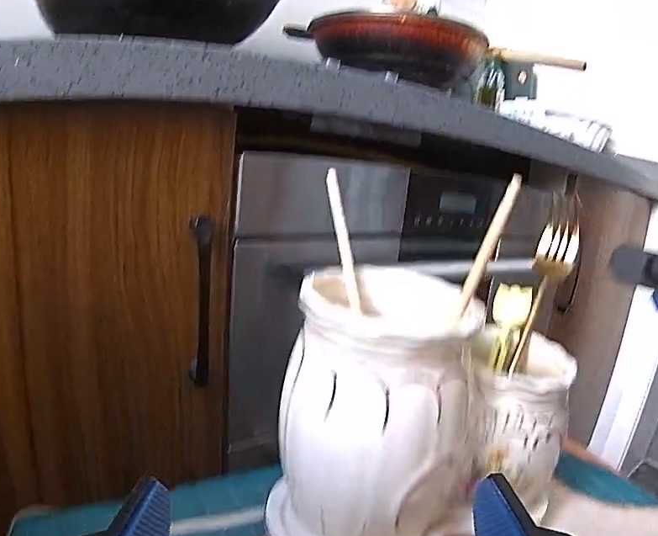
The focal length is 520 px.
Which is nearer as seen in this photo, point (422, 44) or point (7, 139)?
point (7, 139)

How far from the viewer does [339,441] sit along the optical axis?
0.209 meters

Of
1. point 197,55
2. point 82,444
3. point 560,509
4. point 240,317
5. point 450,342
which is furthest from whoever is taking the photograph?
point 240,317

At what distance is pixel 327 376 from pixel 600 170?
30.04 inches

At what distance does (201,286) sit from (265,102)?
159 mm

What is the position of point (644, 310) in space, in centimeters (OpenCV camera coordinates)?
(75.6, 7.1, 107.6)

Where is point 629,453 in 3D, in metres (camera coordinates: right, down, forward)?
(0.802, 0.453, 1.134)

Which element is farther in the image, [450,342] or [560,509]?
[560,509]

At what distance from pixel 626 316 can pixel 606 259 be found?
26.8 centimetres

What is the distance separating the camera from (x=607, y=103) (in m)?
1.111

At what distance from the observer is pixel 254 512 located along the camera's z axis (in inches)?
11.31

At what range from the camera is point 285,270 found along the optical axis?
0.487m

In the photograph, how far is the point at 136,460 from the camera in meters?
0.433

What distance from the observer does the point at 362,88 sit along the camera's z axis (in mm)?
456

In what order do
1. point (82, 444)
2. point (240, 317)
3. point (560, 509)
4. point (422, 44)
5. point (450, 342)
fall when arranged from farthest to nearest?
point (422, 44)
point (240, 317)
point (82, 444)
point (560, 509)
point (450, 342)

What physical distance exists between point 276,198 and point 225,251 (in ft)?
0.220

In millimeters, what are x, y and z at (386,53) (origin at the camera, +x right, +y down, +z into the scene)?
(94, -355, 797)

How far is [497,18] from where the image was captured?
1340 millimetres

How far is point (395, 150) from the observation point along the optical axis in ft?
2.251

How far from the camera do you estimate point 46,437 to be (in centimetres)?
37.4

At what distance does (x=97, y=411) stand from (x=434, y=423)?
0.315 m

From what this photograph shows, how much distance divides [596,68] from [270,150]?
1062 millimetres

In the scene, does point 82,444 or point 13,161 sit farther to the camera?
point 82,444
